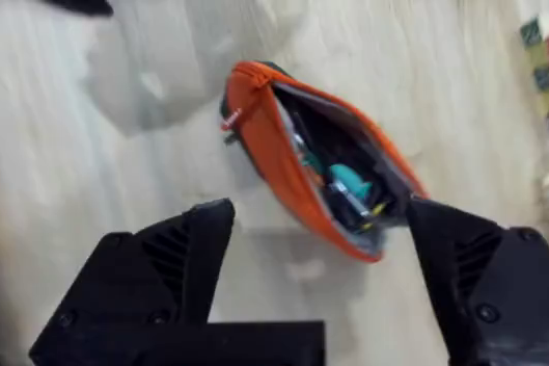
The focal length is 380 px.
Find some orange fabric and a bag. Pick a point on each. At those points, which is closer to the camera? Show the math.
Orange fabric: pixel (257, 123), depth ~ 33.9 cm
Bag: pixel (329, 162), depth ~ 39.0 cm
Depths: 33.9 < 39.0
Answer: orange fabric
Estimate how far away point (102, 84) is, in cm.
36.6
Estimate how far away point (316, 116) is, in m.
0.379
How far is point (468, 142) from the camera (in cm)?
46.6
